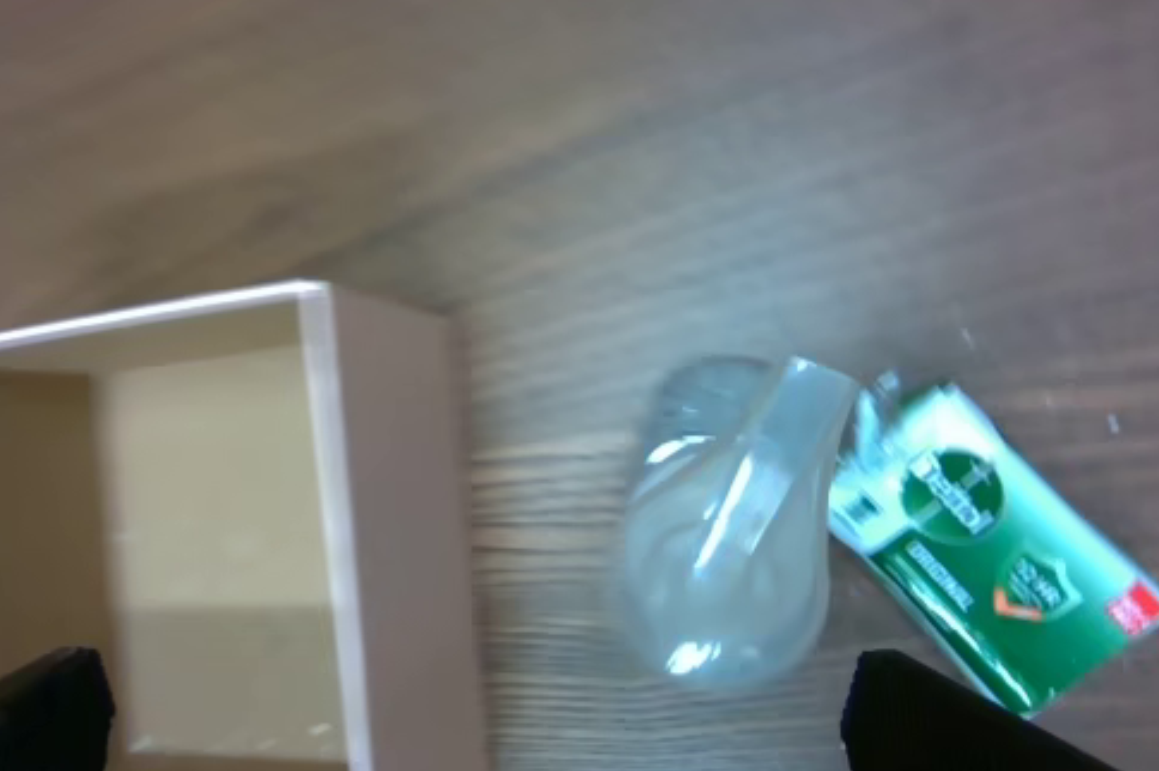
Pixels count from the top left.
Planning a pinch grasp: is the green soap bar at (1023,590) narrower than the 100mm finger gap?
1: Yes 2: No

1: Yes

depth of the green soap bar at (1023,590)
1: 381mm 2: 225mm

2: 225mm

